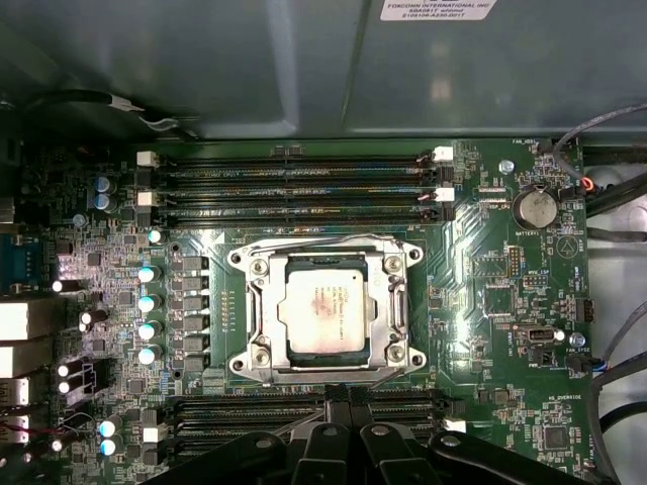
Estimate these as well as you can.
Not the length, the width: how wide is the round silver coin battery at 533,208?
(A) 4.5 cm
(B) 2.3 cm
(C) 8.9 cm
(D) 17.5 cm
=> B
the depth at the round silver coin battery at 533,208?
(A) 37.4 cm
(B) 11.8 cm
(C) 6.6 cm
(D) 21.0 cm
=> D
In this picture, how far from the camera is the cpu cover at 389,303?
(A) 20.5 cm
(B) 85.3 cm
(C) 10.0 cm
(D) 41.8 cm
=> A
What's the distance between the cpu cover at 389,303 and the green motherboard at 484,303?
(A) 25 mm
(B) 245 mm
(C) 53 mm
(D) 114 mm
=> C
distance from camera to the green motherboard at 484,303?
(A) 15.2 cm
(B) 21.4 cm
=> B
